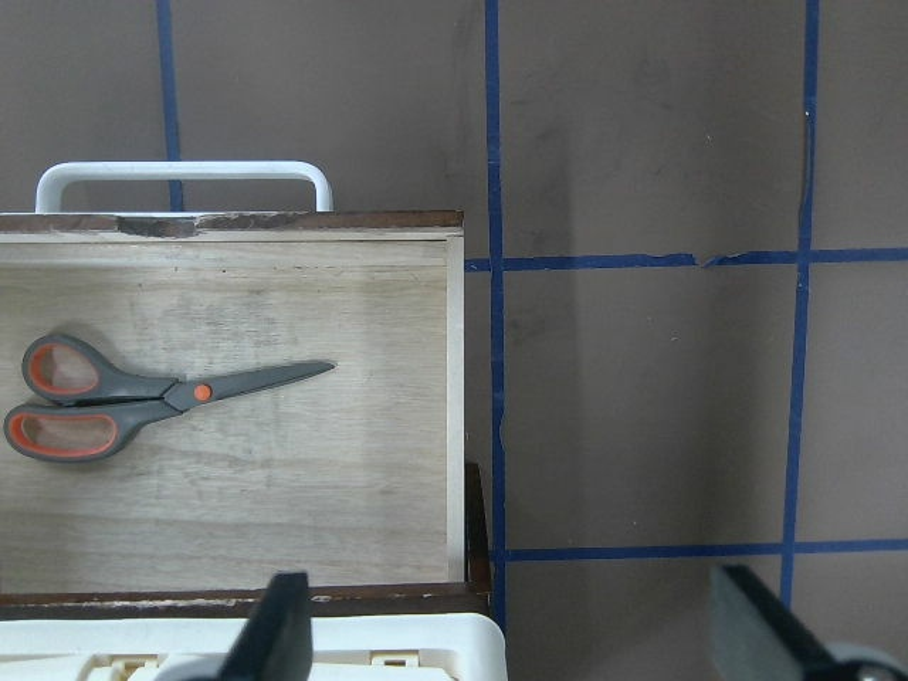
- What left-right shift would put the TCP in line with the white bar handle?
- The left/right gap between the gripper fingers and the white bar handle measures 9.3 inches left.
- Forward distance along the approach axis, fingertips to the white bar handle?
- Along the tool axis, the white bar handle sits beyond the tool tip by 8.7 inches.
